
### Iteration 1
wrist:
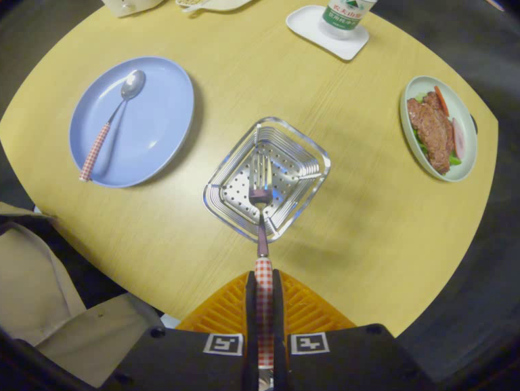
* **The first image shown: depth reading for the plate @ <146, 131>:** 271 mm.

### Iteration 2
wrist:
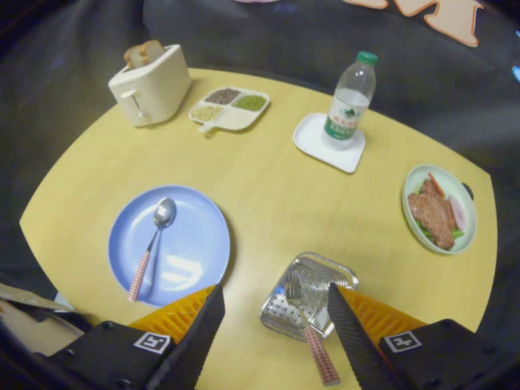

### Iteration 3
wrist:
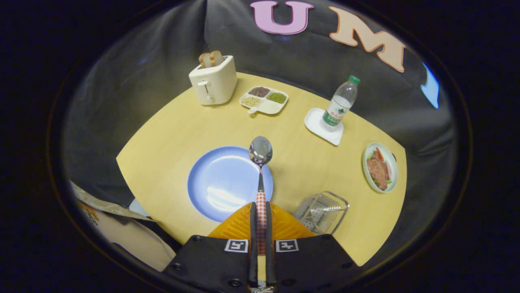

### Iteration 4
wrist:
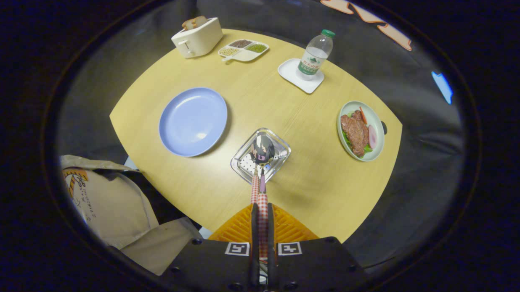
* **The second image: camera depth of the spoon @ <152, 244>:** 304 mm.

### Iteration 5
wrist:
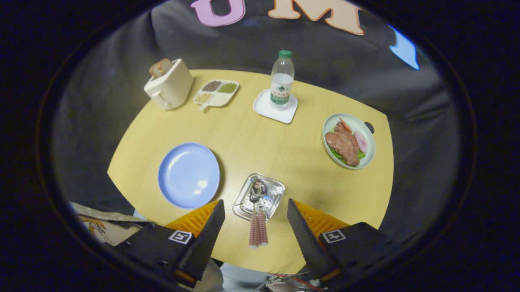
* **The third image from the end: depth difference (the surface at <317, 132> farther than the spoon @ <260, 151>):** 218 mm.
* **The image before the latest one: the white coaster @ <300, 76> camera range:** 373 mm.
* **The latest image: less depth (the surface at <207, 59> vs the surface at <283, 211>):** The surface at <283, 211>.
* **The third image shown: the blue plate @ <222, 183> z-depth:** 310 mm.
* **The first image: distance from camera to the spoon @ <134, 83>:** 257 mm.
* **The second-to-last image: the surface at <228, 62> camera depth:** 396 mm.
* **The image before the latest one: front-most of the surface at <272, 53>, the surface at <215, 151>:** The surface at <215, 151>.
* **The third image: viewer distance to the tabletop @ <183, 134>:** 394 mm.
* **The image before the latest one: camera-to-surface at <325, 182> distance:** 335 mm.
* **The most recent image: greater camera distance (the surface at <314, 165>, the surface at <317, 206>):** The surface at <314, 165>.
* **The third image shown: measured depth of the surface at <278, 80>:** 606 mm.
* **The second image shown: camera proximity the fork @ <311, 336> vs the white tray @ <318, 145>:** The fork.
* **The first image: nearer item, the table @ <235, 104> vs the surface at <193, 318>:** The surface at <193, 318>.
